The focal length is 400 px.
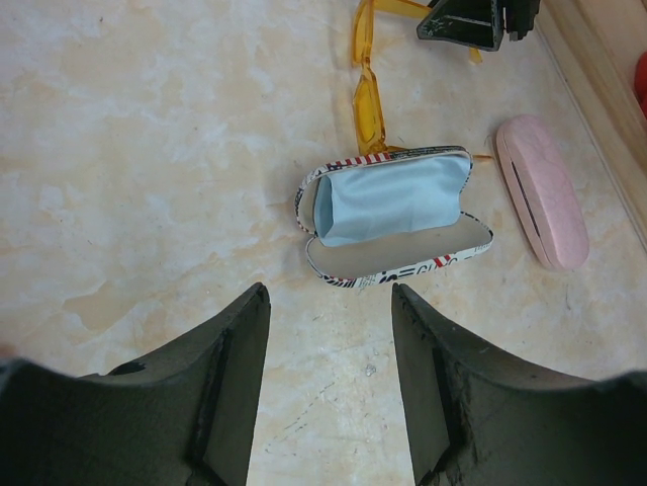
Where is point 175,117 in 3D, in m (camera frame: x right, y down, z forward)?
(-0.116, -0.095, 0.296)

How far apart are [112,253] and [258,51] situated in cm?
20.0

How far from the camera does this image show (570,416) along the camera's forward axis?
0.04 meters

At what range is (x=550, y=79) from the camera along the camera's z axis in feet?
1.49

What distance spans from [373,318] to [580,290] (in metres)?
0.25

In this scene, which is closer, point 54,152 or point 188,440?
point 188,440

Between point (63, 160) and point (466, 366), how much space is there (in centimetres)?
29.1

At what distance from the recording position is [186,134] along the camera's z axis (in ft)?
0.97

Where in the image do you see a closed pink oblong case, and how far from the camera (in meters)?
[541, 191], 0.366 meters

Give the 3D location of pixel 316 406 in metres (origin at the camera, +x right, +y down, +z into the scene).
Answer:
(-0.009, 0.122, 0.296)

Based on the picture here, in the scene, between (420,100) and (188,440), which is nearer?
(188,440)

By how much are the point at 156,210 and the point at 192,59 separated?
0.12 m

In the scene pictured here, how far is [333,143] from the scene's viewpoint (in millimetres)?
339

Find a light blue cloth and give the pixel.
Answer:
[389,197]

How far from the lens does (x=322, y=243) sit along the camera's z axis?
0.31 m

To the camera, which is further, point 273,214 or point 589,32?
point 589,32

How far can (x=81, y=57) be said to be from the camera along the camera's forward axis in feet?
0.92

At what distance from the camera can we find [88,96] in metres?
0.28

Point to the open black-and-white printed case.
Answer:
(399, 248)

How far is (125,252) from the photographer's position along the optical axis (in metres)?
0.27
